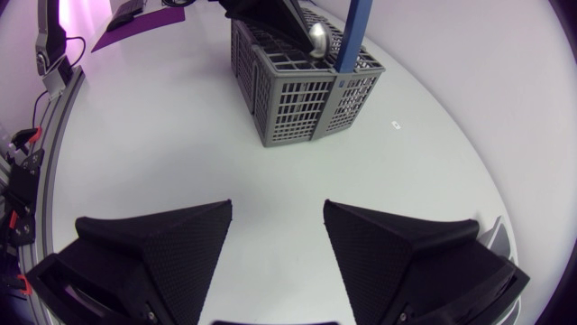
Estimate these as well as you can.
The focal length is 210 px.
**Question:** Kindly provide the distance between the near-empty cutlery basket located at (297,100) and the spoon located at (317,39).
**Answer:** about 67 millimeters

**Question:** Can you tell if the spoon located at (317,39) is closer to the camera than the point at (218,140)?
**Answer:** yep

**Question:** Estimate the camera's range to the near-empty cutlery basket located at (297,100).
**Answer:** about 206 millimeters

**Question:** Camera-wise, the point at (298,77) or the point at (374,13), which is closer?
**Answer:** the point at (298,77)

**Question:** Is the separation between the point at (185,74) and the camera under 500 millimeters?
**Answer:** yep

**Question:** Depth check: which is nearer the camera, the point at (262,280) or the point at (285,120)?
**Answer:** the point at (262,280)

**Question:** I'm wondering how far the point at (374,13) is from the point at (298,77).
**Answer:** about 619 millimeters

